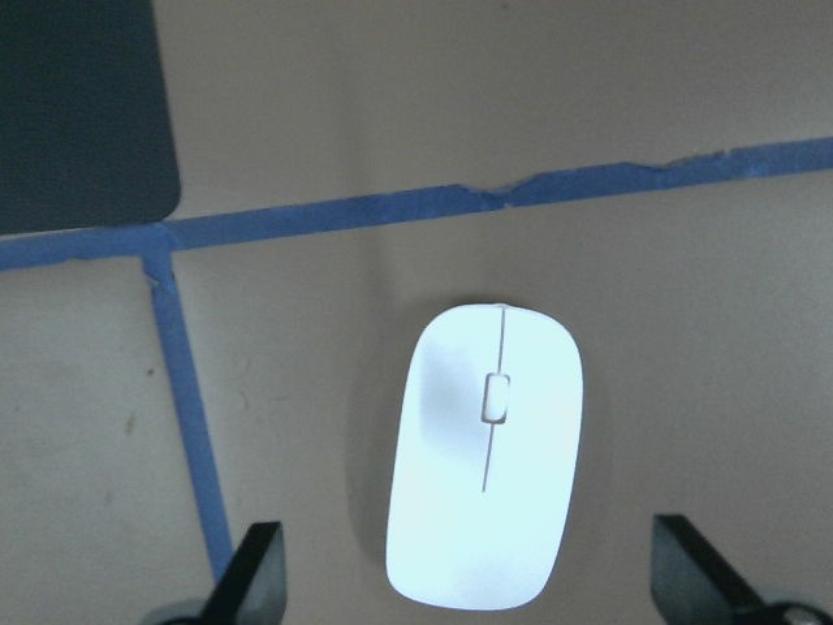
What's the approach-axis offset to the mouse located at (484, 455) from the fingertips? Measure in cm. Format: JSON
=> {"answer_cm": 3.7}
